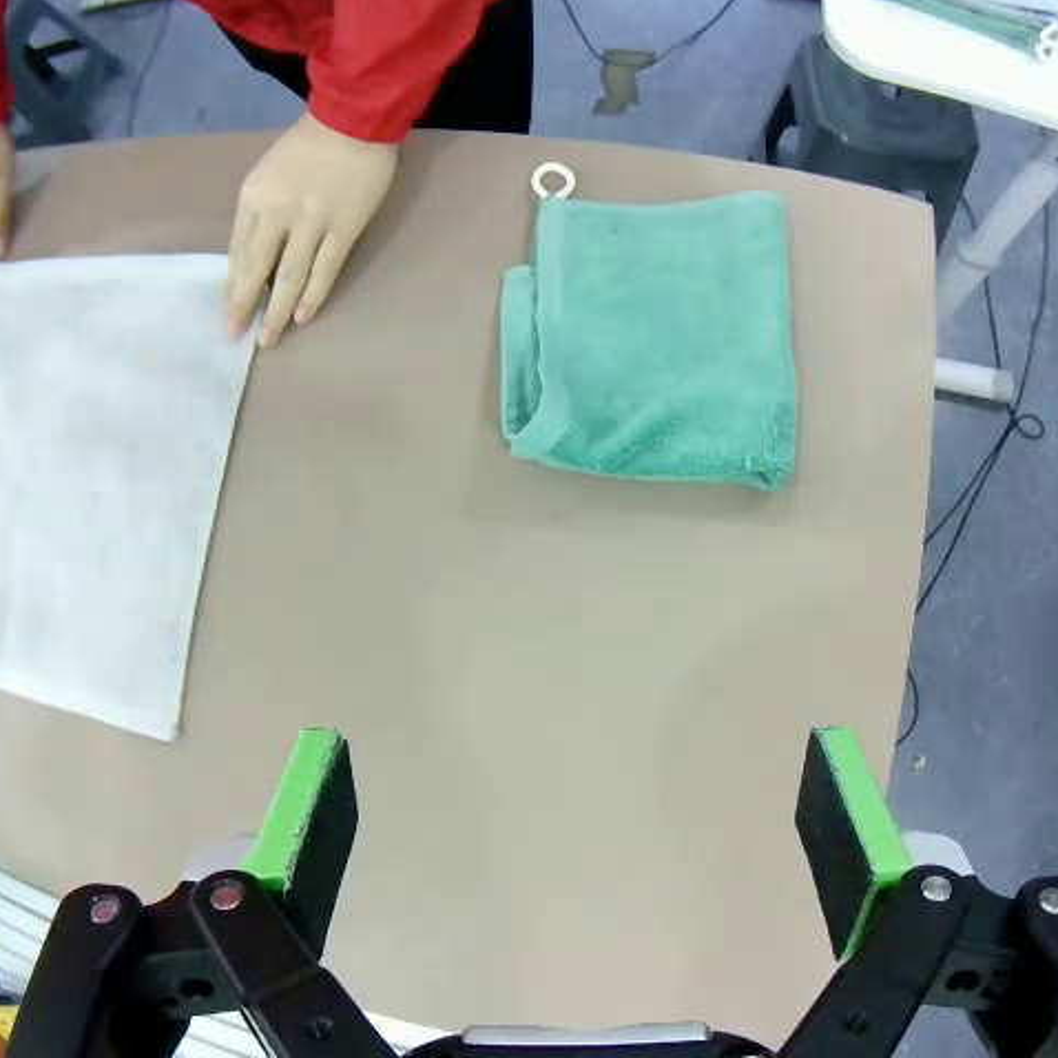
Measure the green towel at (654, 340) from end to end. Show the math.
True span ~ 17.6 cm
Endpoints: (501, 340), (791, 340)
Span in pixels = 791 - 501 = 290 px
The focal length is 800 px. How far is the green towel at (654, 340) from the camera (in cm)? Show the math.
Depth = focal length * true span / span in pixels = 800 * 17.6 / 290 = 48.6 cm
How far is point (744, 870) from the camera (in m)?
0.438
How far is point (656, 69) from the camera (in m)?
1.512
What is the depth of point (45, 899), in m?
0.611
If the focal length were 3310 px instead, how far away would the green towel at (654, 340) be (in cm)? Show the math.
Depth = focal length * true span / span in pixels = 3310 * 17.6 / 290 = 200.9 cm
